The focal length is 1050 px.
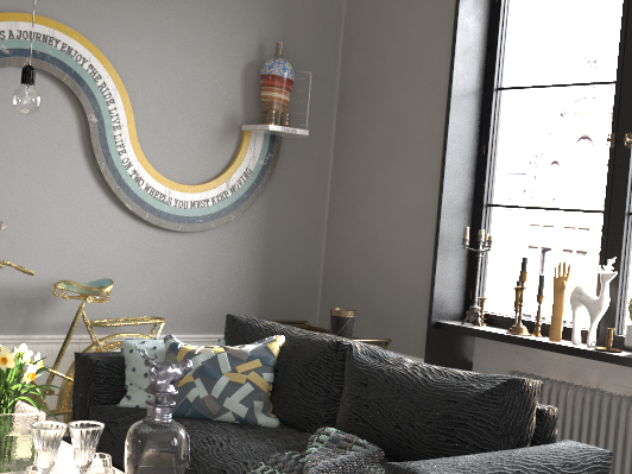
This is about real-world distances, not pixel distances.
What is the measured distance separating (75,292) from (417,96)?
1.97m

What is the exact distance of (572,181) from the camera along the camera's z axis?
43693 millimetres

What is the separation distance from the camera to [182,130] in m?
5.41

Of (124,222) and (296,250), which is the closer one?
(124,222)

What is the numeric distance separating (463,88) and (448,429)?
2233 mm

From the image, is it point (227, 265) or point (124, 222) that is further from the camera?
point (227, 265)

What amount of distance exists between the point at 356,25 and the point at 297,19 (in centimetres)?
34

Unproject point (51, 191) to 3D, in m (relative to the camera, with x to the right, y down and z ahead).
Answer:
(-1.24, -0.21, 5.03)

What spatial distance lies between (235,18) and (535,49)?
42061 mm

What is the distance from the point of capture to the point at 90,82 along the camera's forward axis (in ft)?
16.6

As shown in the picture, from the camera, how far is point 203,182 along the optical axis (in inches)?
217

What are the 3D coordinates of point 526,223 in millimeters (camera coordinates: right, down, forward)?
(9234, -572, 45570)

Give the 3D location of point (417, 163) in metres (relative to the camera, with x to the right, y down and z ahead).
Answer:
(0.52, -0.38, 5.40)

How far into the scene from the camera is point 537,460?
3.20m

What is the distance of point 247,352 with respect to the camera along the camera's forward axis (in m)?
4.29

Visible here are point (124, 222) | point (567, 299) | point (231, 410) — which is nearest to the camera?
point (231, 410)

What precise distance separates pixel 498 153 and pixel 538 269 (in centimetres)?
4042

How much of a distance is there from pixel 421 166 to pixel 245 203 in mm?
965

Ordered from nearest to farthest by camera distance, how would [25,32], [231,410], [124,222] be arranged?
1. [231,410]
2. [25,32]
3. [124,222]

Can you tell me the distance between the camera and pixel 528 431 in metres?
3.46

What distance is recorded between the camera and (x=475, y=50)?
525cm

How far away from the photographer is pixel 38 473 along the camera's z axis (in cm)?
258

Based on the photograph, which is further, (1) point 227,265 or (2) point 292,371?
(1) point 227,265
